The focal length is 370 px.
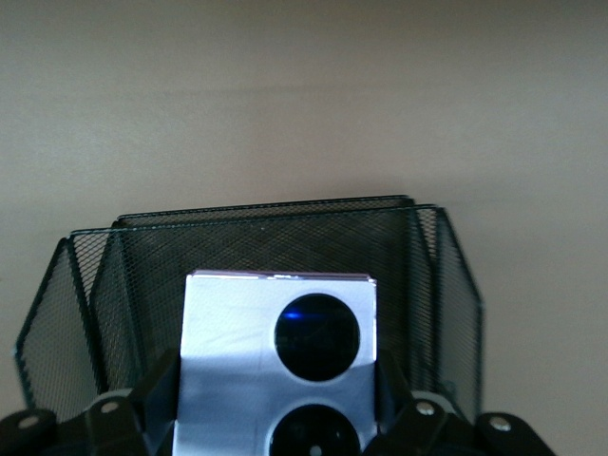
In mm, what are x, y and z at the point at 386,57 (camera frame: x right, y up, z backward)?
(64, 138, -294)

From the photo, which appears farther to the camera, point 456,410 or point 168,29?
point 168,29

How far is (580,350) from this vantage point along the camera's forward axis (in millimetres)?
354

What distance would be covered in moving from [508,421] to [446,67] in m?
0.279

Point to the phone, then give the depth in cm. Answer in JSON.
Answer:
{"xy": [229, 332], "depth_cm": 14.4}

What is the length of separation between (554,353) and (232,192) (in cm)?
34.0

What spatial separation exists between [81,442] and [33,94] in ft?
0.927

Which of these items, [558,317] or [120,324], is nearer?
[120,324]

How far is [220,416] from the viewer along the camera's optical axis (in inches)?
5.41

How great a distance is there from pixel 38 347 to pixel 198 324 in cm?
11.4

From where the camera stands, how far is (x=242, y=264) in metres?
0.309

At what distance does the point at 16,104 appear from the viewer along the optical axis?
0.280 meters

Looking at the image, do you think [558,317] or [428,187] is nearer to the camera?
[428,187]

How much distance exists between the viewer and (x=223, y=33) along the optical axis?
282mm

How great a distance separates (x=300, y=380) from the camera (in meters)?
0.139

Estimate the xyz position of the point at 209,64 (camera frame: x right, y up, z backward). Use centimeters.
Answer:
(-7.6, 12.9, -28.5)

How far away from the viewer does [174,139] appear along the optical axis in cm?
29.2

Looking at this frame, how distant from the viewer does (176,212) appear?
29.8cm
